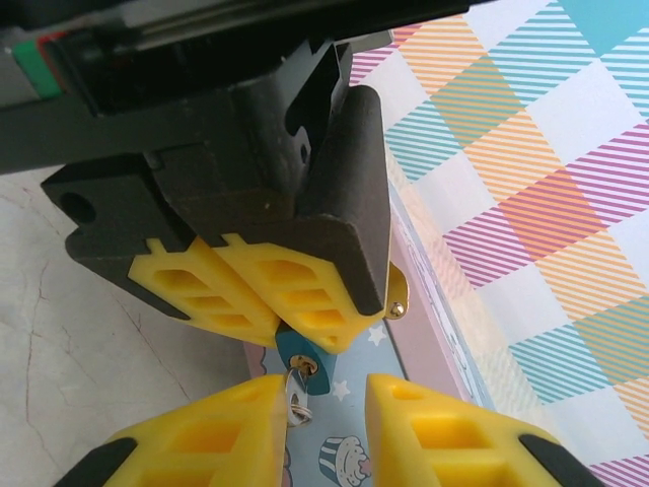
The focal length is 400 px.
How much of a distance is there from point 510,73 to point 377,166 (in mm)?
516

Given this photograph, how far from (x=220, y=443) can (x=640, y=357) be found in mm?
570

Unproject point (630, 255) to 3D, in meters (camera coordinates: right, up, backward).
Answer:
(0.362, -0.012, -0.460)

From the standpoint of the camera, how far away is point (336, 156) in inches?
2.88

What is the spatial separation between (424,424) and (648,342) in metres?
0.542

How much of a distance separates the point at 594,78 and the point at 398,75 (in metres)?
0.241

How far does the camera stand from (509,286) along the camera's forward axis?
1.744ft

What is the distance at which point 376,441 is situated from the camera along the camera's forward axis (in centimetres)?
7.7

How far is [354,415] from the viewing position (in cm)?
13.2

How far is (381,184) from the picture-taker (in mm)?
86

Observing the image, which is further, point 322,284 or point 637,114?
point 637,114

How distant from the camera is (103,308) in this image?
0.168 m

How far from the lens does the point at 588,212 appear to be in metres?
0.476

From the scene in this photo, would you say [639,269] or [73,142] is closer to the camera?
[73,142]

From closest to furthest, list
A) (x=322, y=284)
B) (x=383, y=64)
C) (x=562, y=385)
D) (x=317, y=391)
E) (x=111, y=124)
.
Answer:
(x=111, y=124) < (x=322, y=284) < (x=317, y=391) < (x=562, y=385) < (x=383, y=64)

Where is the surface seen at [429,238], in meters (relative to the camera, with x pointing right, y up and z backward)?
(0.138, 0.007, -0.501)

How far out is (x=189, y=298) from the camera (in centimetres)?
9.0
